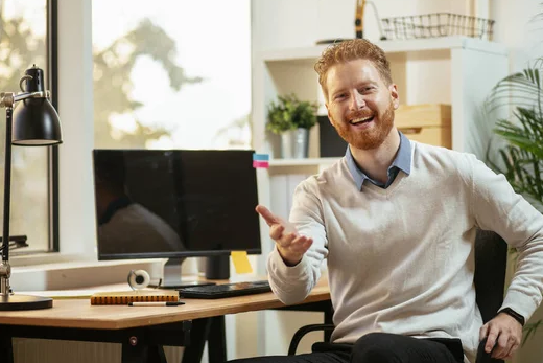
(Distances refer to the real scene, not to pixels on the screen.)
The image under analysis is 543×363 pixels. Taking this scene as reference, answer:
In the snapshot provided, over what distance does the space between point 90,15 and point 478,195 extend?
1.80 m

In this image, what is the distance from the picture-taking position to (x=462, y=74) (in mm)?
3634

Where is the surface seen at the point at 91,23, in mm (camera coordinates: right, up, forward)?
(-691, 605, 3559)

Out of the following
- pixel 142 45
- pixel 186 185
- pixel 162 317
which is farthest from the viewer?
pixel 142 45

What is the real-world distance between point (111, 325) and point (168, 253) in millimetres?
836

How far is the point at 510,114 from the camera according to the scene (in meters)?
3.94

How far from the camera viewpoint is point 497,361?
2334 millimetres

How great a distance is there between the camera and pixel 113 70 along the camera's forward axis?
3738mm

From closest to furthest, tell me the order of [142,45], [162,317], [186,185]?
[162,317]
[186,185]
[142,45]

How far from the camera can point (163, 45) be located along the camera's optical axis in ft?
13.1

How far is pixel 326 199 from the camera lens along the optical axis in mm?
2522

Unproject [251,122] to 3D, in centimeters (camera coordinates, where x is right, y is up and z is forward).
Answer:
(-10, 28, 439)

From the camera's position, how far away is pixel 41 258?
11.0 feet

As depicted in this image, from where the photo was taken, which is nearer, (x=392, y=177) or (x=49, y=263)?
(x=392, y=177)

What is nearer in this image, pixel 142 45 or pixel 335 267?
pixel 335 267

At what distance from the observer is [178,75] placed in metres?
4.07

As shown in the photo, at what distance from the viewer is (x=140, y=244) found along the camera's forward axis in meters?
2.97

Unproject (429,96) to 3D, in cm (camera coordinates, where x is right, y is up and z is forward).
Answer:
(70, 38, 411)

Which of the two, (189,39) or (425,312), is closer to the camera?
(425,312)

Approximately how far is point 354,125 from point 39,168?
153 centimetres

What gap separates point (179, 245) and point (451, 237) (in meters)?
1.00

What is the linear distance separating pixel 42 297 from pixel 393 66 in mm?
2161

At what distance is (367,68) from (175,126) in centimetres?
173
